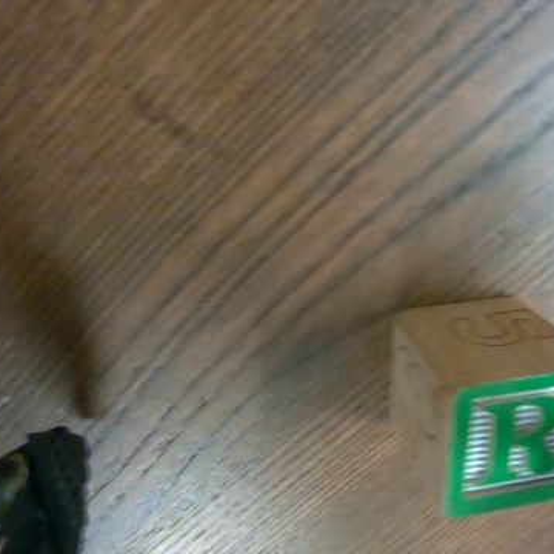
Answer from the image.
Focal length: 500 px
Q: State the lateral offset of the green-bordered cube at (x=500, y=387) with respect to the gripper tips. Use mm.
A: right by 31
